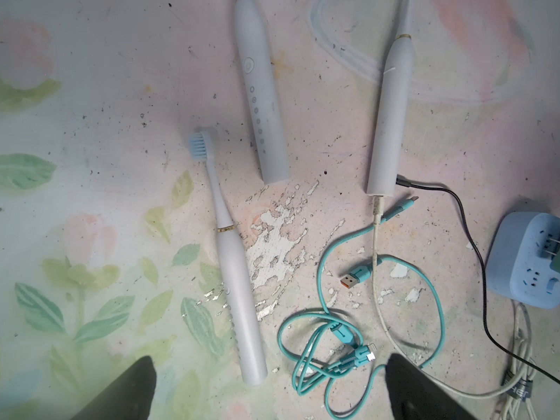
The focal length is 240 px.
pixel column 45, row 406 camera distance (m) = 0.18
the toothbrush located at column 236, row 291 depth estimate (m) = 0.20
pixel column 15, row 400 z distance from camera (m) = 0.17
pixel column 313, row 259 z distance from camera (m) = 0.24
pixel column 417, row 231 camera depth (m) = 0.27
range to pixel column 232, row 208 (m) = 0.21
depth offset pixel column 336, row 92 relative to pixel column 37, row 151 (m) = 0.06
3D dist the toothbrush located at column 236, row 291 to pixel column 313, row 259 (m) = 0.08
